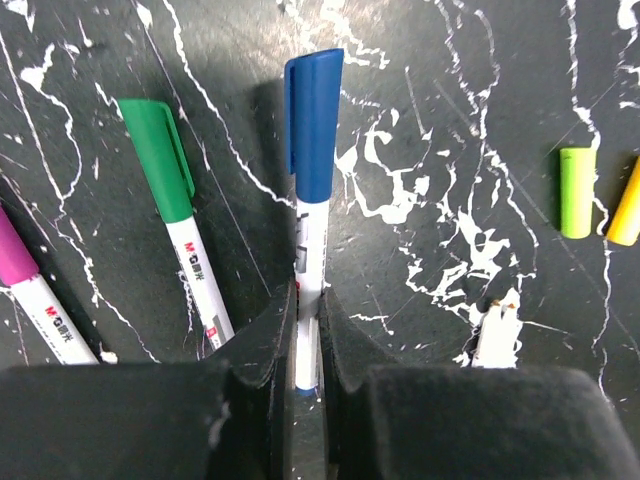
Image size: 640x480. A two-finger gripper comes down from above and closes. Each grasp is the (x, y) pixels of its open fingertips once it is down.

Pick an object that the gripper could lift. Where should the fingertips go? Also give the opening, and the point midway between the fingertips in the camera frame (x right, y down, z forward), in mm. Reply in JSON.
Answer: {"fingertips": [[537, 201], [602, 180]], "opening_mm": 34, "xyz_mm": [115, -23, 175]}

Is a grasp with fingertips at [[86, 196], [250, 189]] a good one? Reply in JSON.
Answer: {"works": true}

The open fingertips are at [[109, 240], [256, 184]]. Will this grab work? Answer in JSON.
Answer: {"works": true}

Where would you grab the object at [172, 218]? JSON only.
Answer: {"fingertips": [[139, 241], [230, 218]]}

